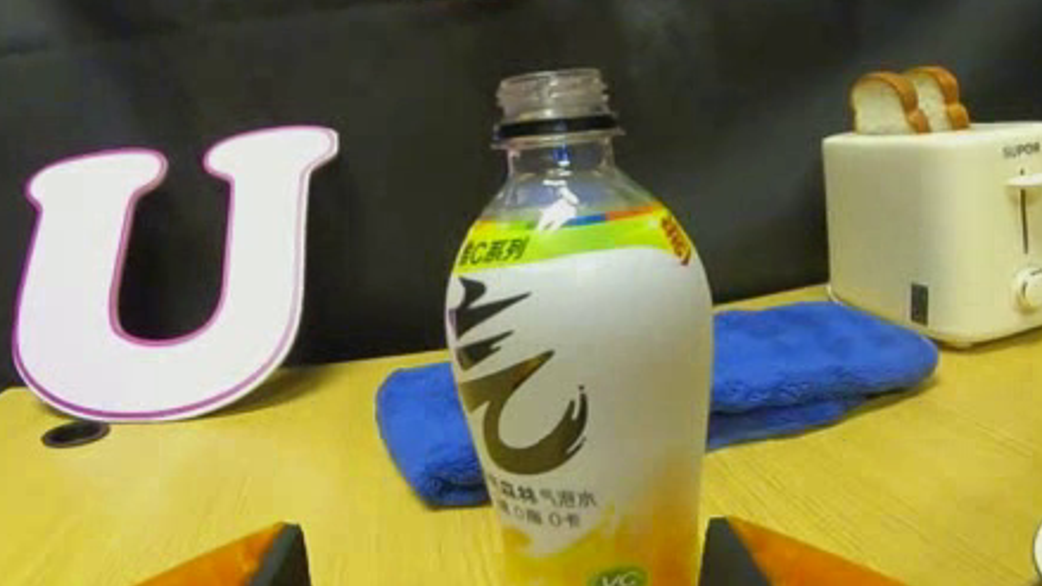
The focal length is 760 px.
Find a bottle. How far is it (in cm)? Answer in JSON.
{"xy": [580, 290], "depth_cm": 14.6}
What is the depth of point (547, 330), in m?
0.146
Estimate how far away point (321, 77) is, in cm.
63.5
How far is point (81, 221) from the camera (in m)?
0.576
